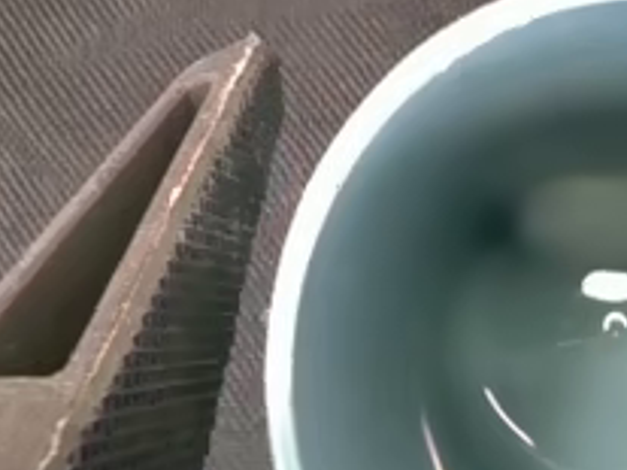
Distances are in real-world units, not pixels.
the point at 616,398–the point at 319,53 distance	3.6 inches
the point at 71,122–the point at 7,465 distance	5.5 inches
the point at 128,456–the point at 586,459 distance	3.2 inches
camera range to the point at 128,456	3.5 inches
